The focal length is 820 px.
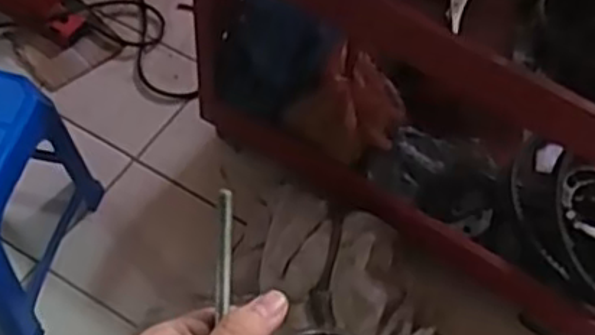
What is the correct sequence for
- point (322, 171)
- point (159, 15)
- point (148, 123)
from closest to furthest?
point (322, 171) < point (148, 123) < point (159, 15)

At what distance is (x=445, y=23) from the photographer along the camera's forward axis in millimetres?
845

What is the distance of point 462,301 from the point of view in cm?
101.8

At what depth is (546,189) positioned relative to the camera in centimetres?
105.0

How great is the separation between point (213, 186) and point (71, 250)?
0.718ft

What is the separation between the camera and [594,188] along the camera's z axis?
1.068 m

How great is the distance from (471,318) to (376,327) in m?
0.125

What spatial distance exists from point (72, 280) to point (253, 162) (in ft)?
0.998

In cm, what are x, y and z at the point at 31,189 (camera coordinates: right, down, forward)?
(-36.3, 3.1, 110.5)

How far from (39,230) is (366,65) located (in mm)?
499

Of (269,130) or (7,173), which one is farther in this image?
(269,130)

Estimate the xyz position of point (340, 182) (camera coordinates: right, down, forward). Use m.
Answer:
(0.056, 0.020, 1.099)

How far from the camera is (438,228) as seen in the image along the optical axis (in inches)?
40.73

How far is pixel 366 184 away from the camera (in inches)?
42.37

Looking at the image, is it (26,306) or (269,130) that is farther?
(269,130)

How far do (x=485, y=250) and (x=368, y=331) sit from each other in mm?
172

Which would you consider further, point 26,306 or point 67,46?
point 67,46

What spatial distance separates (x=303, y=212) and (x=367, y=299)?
135mm

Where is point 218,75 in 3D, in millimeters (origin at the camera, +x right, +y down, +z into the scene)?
(-104, -121, 1073)

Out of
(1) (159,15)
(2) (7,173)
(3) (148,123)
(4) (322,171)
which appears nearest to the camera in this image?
(2) (7,173)

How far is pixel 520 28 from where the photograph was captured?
836 millimetres

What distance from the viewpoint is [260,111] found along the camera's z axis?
42.95 inches

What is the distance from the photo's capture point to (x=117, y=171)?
117.5 cm
